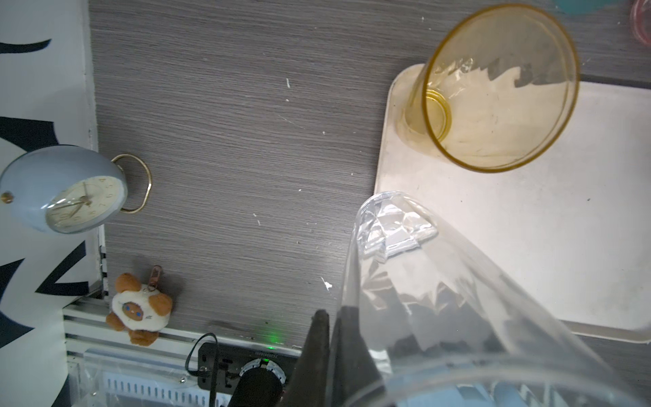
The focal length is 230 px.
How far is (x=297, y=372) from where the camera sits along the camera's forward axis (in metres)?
0.06

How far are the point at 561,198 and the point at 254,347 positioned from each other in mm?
437

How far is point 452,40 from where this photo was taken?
0.406 ft

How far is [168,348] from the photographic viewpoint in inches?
13.37

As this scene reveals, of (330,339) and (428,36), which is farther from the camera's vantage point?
(428,36)

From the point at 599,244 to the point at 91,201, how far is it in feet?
1.91

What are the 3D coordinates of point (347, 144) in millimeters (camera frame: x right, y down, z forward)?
(19, -58, 274)

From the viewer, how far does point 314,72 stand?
10.29 inches

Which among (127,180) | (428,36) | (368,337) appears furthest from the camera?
(127,180)

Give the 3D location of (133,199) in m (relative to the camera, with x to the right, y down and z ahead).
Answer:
(-0.265, 0.004, 0.304)

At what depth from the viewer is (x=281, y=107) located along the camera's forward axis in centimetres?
27.1

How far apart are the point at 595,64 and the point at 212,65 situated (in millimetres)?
422

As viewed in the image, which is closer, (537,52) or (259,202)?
(537,52)

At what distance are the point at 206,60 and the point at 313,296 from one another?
0.31 m

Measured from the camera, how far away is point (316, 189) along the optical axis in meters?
0.29

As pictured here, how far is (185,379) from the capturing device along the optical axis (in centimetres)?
34.6

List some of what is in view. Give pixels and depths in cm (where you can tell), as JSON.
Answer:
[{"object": "plush toy", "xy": [141, 310], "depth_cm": 29.4}, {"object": "small clock", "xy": [63, 190], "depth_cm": 21.7}, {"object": "colourless glass", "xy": [422, 281]}]

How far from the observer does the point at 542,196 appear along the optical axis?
267mm
